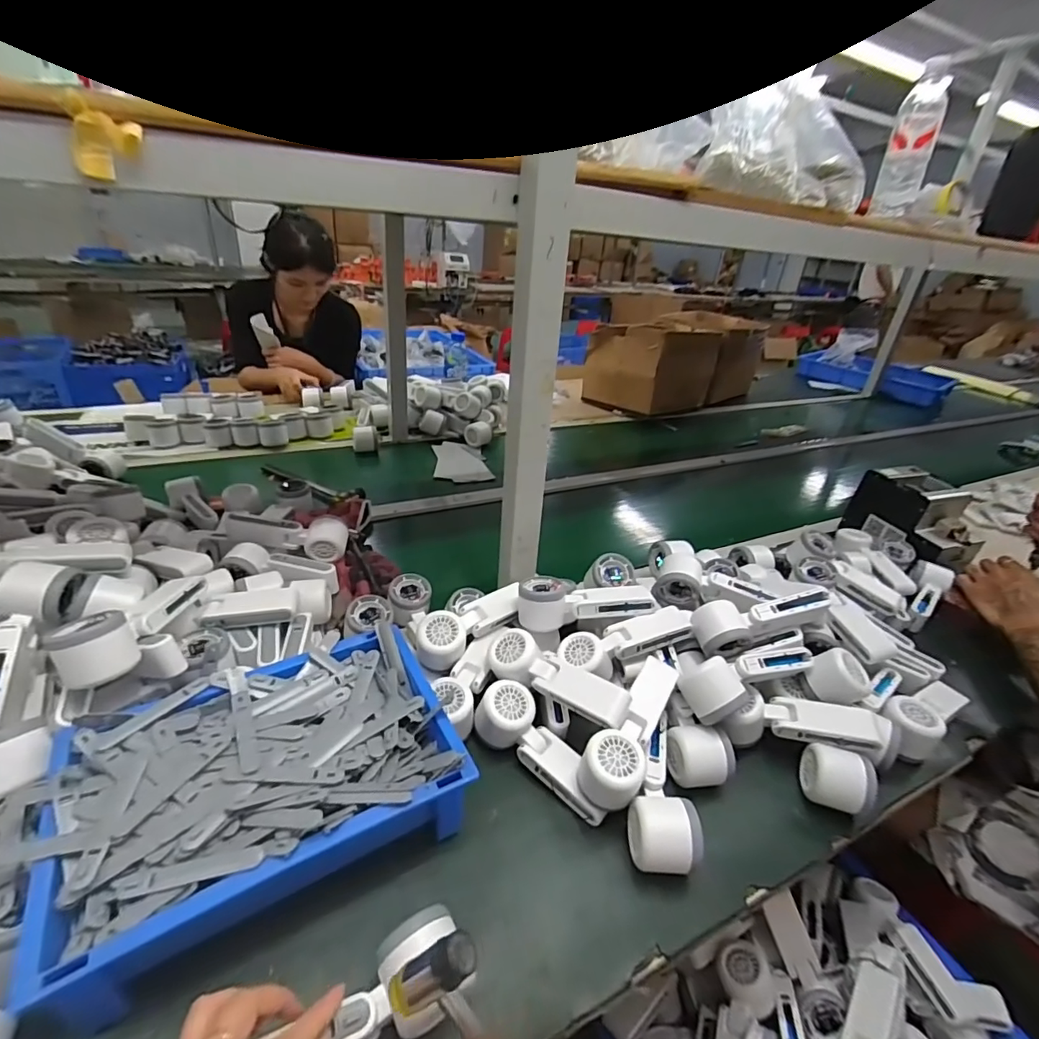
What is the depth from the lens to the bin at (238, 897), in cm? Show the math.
Edges: (8, 1004), (447, 718)
True size parallel to the image plane ~ 46.6 cm
Size in the image = sqrt((447 - 8)**2 + (1004 - 718)**2) = 524 px
Focal length ~ 510 px
Depth = focal length * true size / size in the image = 510 * 46.6 / 524 = 45.4 cm
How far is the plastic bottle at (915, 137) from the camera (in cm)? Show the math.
Edges: (939, 57), (890, 219)
True size parallel to the image plane ~ 25.4 cm
Size in the image = sqrt((939 - 890)**2 + (219 - 57)**2) = 169 px
Depth = focal length * true size / size in the image = 510 * 25.4 / 169 = 76.7 cm
